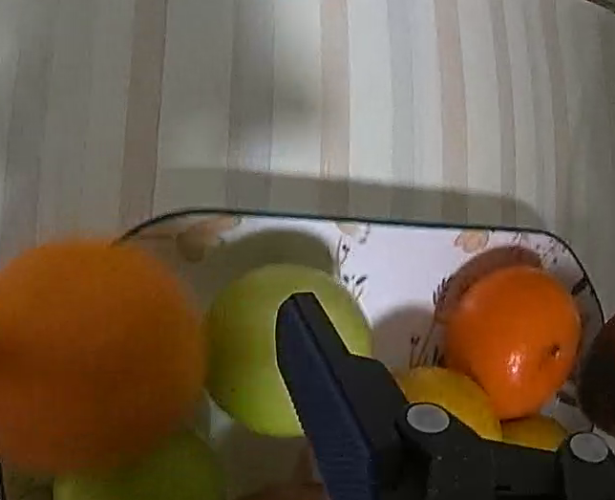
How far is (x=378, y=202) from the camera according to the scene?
9.72 inches

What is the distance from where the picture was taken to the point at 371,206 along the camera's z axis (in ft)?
0.80

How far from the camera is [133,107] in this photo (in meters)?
0.20

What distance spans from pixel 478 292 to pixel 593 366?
67 mm

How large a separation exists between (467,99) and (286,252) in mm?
126

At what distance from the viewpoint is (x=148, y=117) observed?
204 millimetres

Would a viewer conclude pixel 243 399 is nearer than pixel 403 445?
No

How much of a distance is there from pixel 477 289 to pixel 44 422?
6.88 inches

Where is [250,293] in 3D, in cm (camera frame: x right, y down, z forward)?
(-1.6, 1.2, 16.8)

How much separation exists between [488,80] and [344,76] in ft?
0.28

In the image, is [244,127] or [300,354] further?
[244,127]

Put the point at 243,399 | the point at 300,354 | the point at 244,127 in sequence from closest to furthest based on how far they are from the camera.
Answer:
the point at 300,354, the point at 243,399, the point at 244,127

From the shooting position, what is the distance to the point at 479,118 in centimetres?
27.2

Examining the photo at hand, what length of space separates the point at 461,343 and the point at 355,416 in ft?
0.50

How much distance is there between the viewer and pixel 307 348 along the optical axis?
10.3 cm

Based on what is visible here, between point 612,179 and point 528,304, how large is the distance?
15.5 centimetres

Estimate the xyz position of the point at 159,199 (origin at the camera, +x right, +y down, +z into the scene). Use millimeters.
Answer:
(-53, -18, 207)

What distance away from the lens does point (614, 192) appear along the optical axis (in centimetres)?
32.3

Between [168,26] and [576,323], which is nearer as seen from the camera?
[168,26]

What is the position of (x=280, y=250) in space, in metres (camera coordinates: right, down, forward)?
(-0.009, 0.000, 0.206)

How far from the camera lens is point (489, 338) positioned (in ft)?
0.72

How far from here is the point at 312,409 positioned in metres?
0.10

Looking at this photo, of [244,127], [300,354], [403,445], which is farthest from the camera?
[244,127]
